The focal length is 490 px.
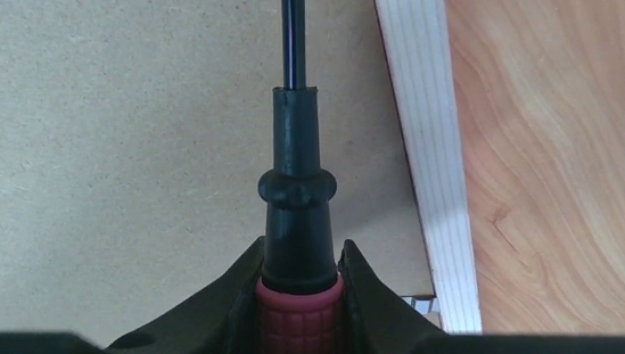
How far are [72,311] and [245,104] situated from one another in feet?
0.375

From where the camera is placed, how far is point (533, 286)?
0.198m

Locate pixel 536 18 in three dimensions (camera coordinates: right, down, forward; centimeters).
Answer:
(6.0, -4.2, 12.9)

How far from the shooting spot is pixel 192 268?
0.172 meters

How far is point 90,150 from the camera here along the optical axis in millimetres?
140

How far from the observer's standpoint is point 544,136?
153 millimetres

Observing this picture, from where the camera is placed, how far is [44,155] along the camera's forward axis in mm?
141

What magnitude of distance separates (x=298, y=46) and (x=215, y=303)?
0.051m

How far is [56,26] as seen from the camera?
119 millimetres

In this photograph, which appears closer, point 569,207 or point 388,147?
point 388,147

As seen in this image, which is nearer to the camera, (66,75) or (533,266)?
(66,75)

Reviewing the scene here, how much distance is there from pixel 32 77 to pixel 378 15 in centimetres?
8.9

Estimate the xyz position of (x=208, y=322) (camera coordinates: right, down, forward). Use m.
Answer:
(-0.017, 0.025, 0.083)

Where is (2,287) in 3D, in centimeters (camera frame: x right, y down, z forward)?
(-11.1, 4.0, 17.7)

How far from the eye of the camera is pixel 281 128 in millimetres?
96

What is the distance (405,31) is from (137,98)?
0.234 ft

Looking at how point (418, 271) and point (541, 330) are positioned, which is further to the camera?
point (541, 330)

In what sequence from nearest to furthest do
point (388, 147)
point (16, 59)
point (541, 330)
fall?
point (16, 59) < point (388, 147) < point (541, 330)

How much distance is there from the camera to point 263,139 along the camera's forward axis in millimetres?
140

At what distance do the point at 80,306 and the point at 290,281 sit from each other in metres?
0.121

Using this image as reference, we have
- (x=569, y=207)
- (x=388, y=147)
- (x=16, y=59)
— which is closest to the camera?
(x=16, y=59)

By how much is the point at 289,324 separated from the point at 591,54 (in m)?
0.112

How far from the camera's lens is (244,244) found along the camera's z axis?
165 mm
